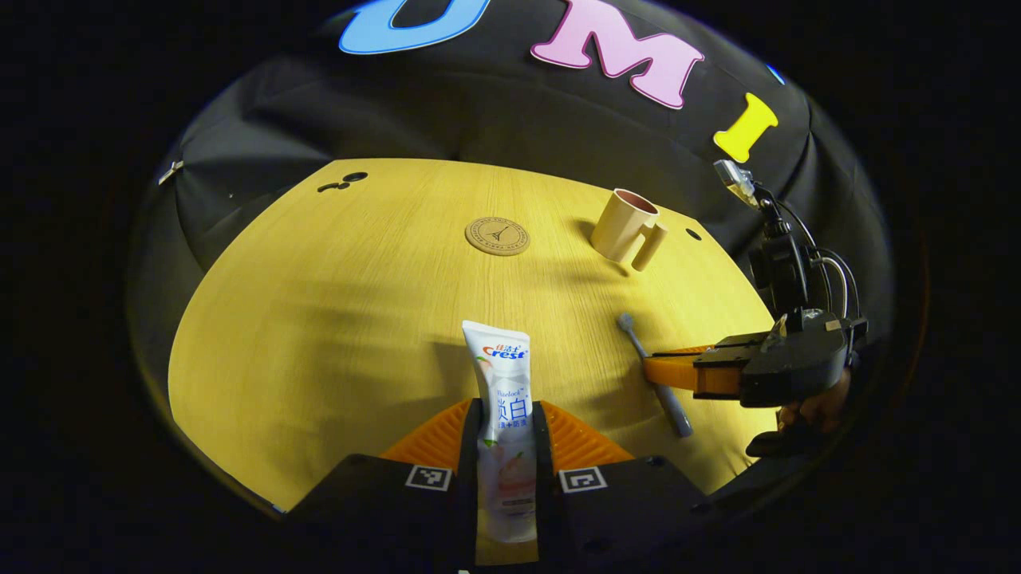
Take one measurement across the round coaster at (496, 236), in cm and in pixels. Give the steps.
True size ≈ 8.8 cm
Edge pixels: (465, 236), (529, 236)
Size in pixels = 529 - 465 = 64 px
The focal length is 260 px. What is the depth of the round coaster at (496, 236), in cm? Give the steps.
Distance = focal length × true size / size in pixels = 260 × 8.8 / 64 = 35.8 cm
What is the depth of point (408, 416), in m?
0.17
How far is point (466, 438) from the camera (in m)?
0.10
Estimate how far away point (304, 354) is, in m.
0.17
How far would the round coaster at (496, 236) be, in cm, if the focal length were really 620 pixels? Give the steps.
Distance = focal length × true size / size in pixels = 620 × 8.8 / 64 = 85.2 cm
